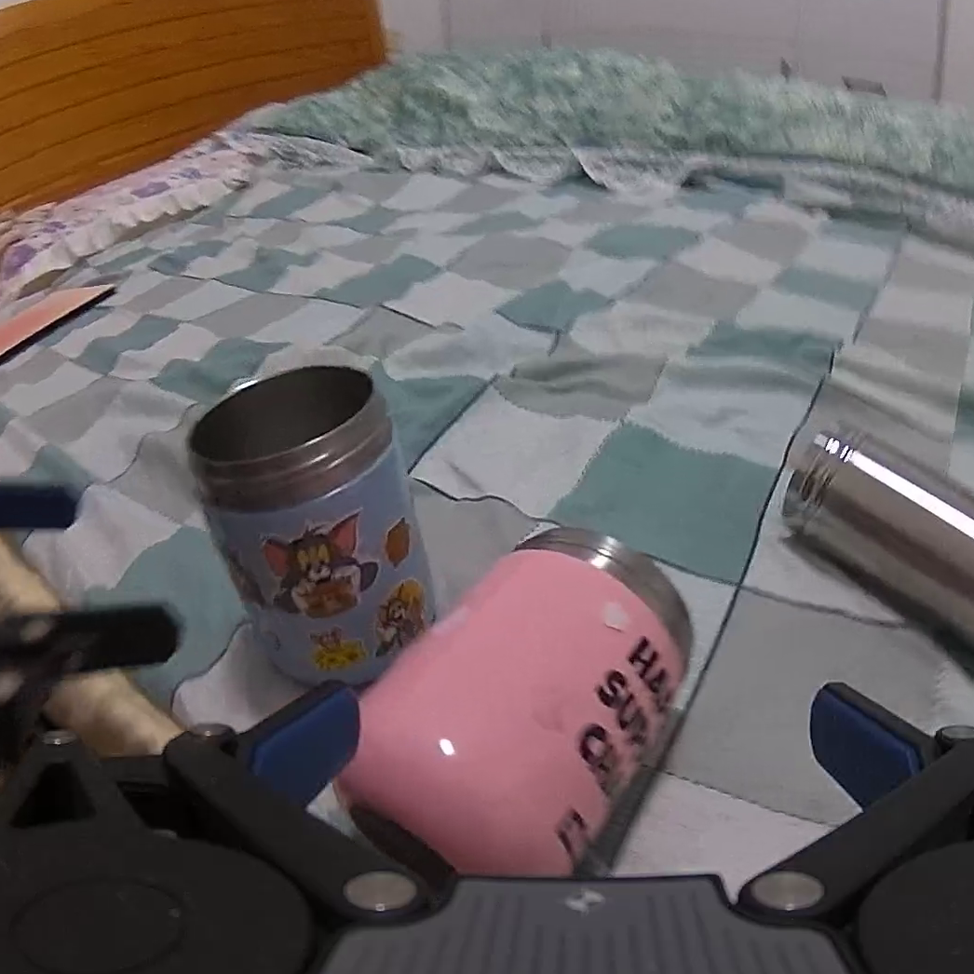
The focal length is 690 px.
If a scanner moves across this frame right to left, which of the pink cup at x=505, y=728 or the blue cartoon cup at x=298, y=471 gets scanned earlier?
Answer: the pink cup
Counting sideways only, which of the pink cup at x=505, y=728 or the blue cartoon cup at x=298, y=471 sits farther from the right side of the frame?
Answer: the blue cartoon cup
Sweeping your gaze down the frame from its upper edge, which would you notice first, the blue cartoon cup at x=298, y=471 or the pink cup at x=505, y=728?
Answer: the blue cartoon cup
